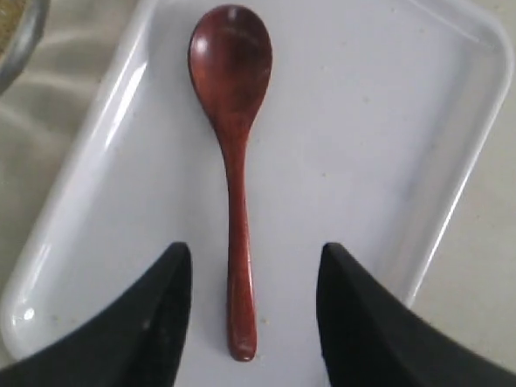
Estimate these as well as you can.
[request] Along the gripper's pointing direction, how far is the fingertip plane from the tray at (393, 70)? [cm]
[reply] Approx. 14.0 cm.
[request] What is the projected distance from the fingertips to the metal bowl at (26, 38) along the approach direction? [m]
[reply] Approx. 0.113 m.
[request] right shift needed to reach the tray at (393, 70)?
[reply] Yes.
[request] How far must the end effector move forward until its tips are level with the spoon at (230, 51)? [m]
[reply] Approx. 0.116 m.
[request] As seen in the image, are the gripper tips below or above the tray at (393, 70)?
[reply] Below.
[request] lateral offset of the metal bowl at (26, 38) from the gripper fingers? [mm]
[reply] 109 mm left.
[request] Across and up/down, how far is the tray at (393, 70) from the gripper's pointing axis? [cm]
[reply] 7.6 cm right, 3.4 cm up.
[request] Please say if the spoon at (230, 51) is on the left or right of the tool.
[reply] Left.
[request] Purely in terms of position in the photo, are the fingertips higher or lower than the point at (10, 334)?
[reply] Higher.
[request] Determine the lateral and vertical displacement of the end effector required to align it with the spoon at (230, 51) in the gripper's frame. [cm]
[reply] 1.3 cm left, 4.8 cm up.
